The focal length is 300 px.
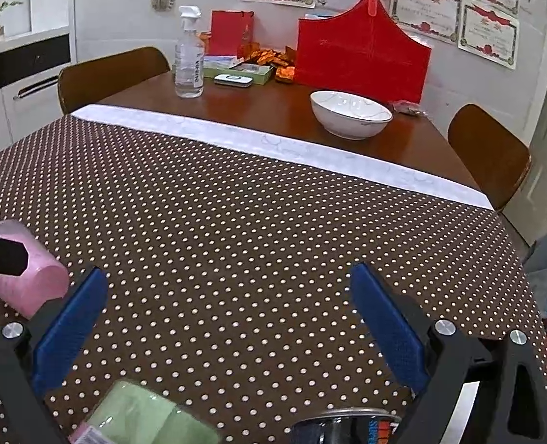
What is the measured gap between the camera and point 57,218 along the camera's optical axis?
278mm

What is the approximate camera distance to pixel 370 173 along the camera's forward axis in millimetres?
454

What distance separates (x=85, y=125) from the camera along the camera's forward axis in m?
0.463

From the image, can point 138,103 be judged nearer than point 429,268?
No

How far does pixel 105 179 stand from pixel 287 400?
33.3 centimetres

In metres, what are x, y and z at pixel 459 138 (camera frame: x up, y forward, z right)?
(0.235, 0.807, 0.600)

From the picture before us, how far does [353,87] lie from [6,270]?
923 mm

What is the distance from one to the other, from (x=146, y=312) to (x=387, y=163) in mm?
426

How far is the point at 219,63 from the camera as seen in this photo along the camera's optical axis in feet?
2.673

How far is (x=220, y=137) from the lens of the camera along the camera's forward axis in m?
0.478

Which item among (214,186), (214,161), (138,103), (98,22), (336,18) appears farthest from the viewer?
(98,22)

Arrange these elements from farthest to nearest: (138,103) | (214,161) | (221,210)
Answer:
(138,103) → (214,161) → (221,210)

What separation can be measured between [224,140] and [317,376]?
0.381 meters

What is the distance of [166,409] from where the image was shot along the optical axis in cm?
11.8

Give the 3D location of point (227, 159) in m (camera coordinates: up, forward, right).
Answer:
(0.090, 0.430, -0.066)

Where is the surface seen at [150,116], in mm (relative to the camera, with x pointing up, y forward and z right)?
(197, 517, -231)

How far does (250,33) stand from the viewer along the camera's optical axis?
916 millimetres

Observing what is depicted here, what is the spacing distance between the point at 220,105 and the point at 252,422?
587 millimetres

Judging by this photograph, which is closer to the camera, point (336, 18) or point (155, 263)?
point (155, 263)

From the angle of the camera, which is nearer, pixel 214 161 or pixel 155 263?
pixel 155 263

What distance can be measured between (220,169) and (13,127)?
3.699 feet

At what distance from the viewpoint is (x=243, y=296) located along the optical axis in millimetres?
255

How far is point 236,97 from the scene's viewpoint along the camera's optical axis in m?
0.659
